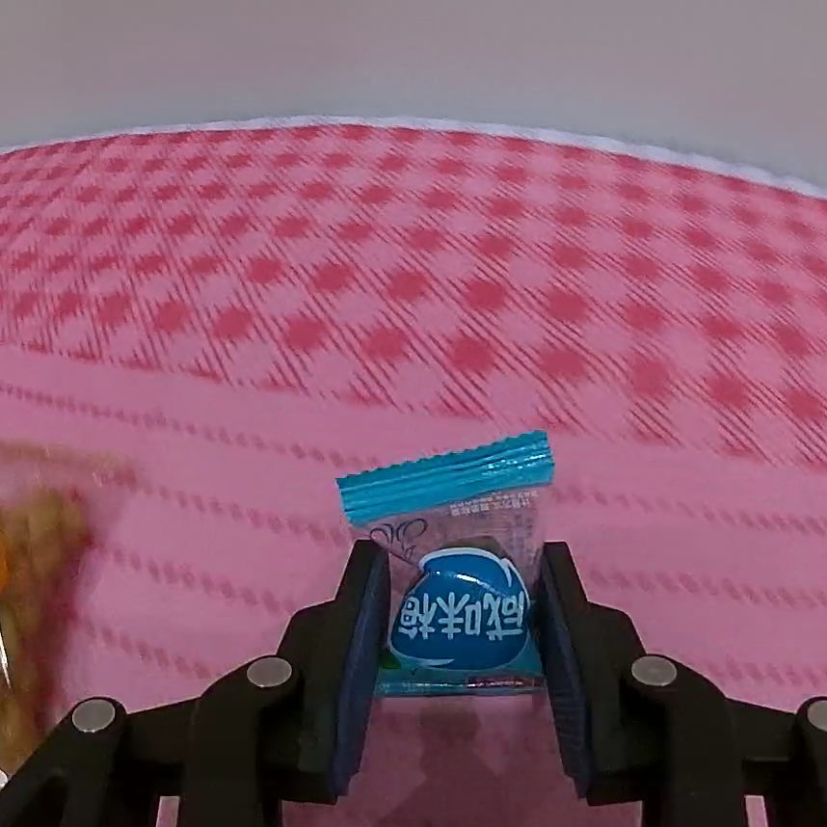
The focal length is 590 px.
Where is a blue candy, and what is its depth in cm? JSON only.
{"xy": [465, 617], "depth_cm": 9.7}
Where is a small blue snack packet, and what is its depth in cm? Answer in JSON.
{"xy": [454, 520], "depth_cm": 10.9}
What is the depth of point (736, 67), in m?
0.218
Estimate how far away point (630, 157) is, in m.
0.248
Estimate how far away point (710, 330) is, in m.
0.176
